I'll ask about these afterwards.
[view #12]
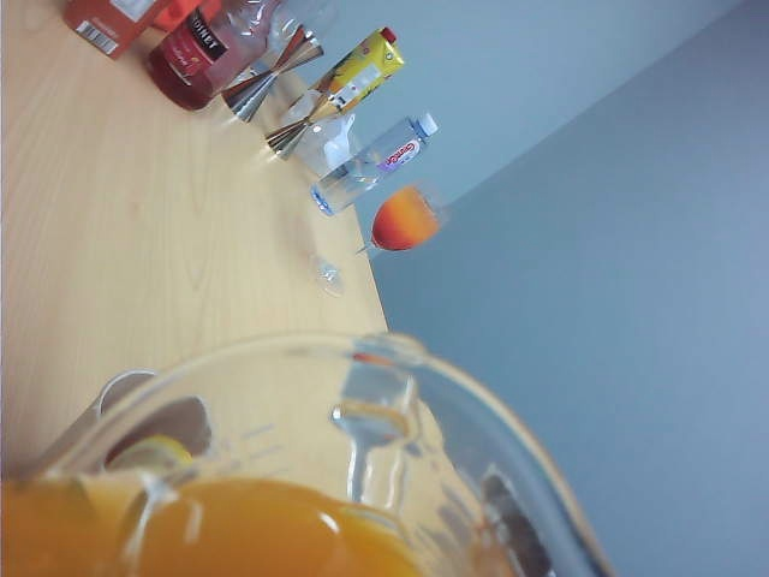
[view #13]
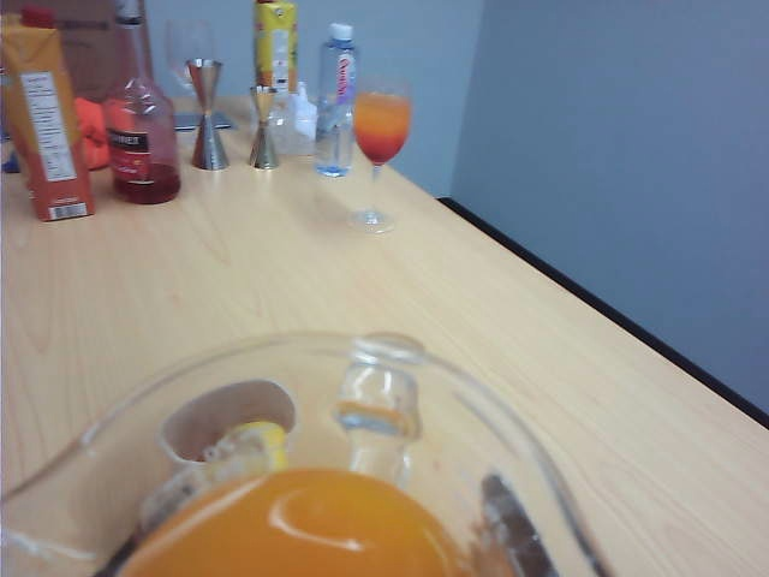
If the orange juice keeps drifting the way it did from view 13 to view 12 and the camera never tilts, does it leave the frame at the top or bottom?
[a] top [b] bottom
b
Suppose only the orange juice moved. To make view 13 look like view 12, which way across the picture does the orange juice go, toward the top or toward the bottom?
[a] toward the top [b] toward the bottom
b
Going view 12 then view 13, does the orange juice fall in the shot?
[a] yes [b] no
b
